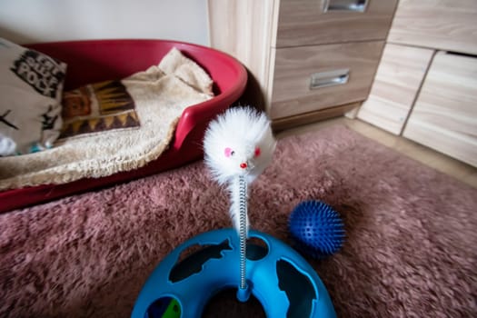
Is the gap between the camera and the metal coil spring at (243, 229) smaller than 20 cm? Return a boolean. False
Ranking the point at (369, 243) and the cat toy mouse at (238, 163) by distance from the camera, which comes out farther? The point at (369, 243).
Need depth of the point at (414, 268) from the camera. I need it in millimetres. 529 mm.
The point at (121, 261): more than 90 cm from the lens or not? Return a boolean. False
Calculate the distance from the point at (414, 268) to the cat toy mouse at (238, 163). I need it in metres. 0.405 m.
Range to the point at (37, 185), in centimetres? 58.1 cm.
